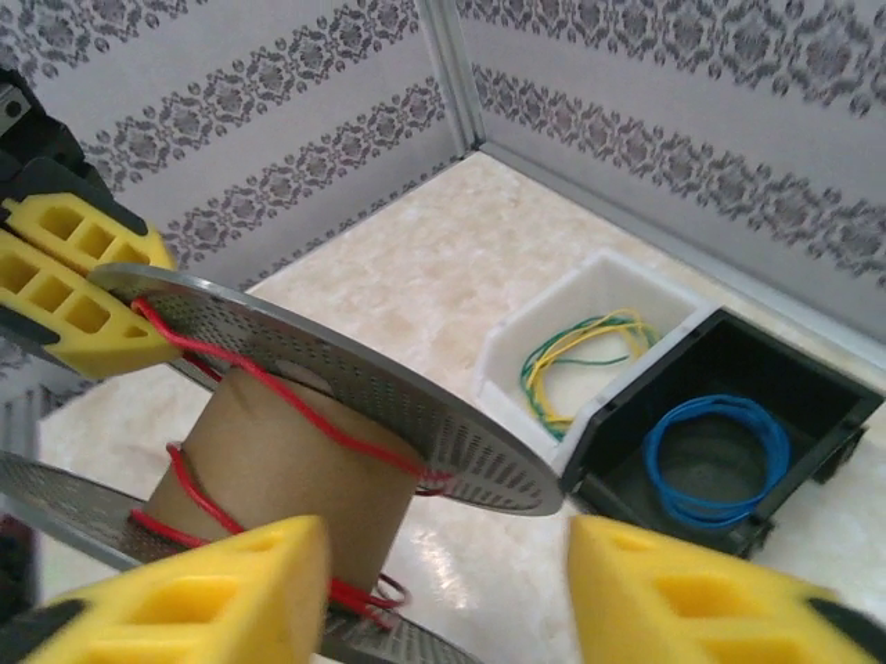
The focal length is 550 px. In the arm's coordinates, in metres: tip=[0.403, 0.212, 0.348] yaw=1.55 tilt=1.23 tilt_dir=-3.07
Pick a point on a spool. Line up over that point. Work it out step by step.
Spool: pixel (259, 459)
Going straight down, the gripper lands: below the image
Offset right in the image: about -0.072 m
Offset up in the image: about 0.055 m
Image right, in the arm's axes = (cos(yaw), sin(yaw)) = (cos(1.55), sin(1.55)) = (0.021, 1.000)
Image up, in the arm's axes = (-sin(yaw), cos(yaw)) = (-1.000, 0.021)
Move = offset right * image right + offset up * image up = -0.072 * (0.021, 1.000) + 0.055 * (-1.000, 0.021) = (-0.057, -0.071) m
New position = tip + move = (0.403, 0.212) + (-0.057, -0.071) = (0.346, 0.141) m
Distance to move = sqrt((-0.057)^2 + (-0.071)^2) = 0.091 m
Already lined up (within 0.02 m)? 0.091 >= 0.02, so no
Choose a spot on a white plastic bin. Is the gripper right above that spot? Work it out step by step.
White plastic bin: pixel (607, 282)
Going straight down, the gripper lands: below the image
Offset right in the image: about 0.086 m
Offset up in the image: about 0.349 m
Image right, in the arm's axes = (cos(yaw), sin(yaw)) = (cos(1.55), sin(1.55)) = (0.021, 1.000)
Image up, in the arm's axes = (-sin(yaw), cos(yaw)) = (-1.000, 0.021)
Move = offset right * image right + offset up * image up = 0.086 * (0.021, 1.000) + 0.349 * (-1.000, 0.021) = (-0.347, 0.093) m
New position = tip + move = (0.403, 0.212) + (-0.347, 0.093) = (0.056, 0.305) m
Distance to move = sqrt((-0.347)^2 + 0.093^2) = 0.359 m
Lined up (within 0.02 m)? 0.359 >= 0.02, so no
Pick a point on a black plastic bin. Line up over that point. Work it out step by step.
Black plastic bin: pixel (712, 459)
Going straight down, the gripper lands: below the image
Offset right in the image: about 0.129 m
Offset up in the image: about 0.185 m
Image right, in the arm's axes = (cos(yaw), sin(yaw)) = (cos(1.55), sin(1.55)) = (0.021, 1.000)
Image up, in the arm's axes = (-sin(yaw), cos(yaw)) = (-1.000, 0.021)
Move = offset right * image right + offset up * image up = 0.129 * (0.021, 1.000) + 0.185 * (-1.000, 0.021) = (-0.182, 0.133) m
New position = tip + move = (0.403, 0.212) + (-0.182, 0.133) = (0.221, 0.345) m
Distance to move = sqrt((-0.182)^2 + 0.133^2) = 0.225 m
Already lined up (within 0.02 m)? 0.225 >= 0.02, so no
